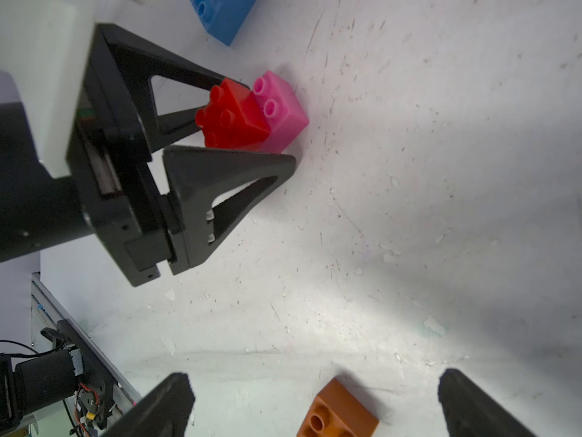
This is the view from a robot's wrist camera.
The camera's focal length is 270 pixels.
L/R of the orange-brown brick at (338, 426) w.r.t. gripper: right
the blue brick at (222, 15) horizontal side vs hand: left
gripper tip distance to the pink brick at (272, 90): 0.147 metres
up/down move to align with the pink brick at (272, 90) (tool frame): 0.088 metres up
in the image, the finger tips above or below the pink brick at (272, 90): below
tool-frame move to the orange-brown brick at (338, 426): 0.014 metres to the right, 0.057 metres down and 0.020 metres forward
